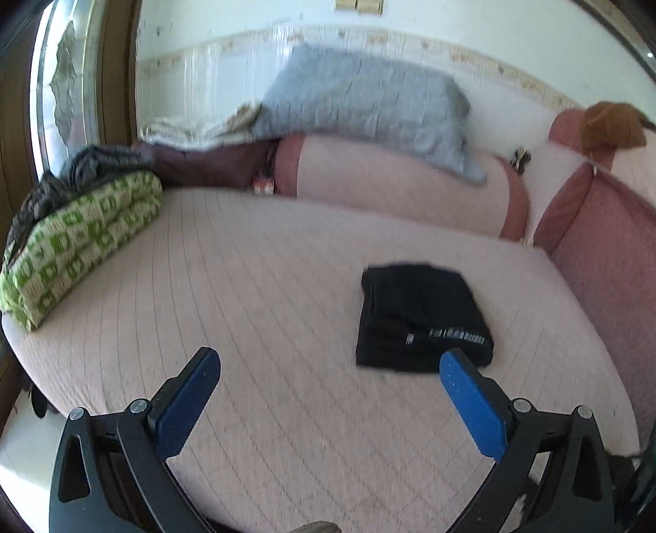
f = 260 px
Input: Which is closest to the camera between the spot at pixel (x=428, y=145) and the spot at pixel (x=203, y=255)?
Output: the spot at pixel (x=203, y=255)
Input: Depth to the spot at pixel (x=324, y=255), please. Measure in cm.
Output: 50.5 cm
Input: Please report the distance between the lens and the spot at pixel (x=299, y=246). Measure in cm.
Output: 52.1 cm
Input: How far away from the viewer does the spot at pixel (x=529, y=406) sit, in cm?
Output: 5.8 cm
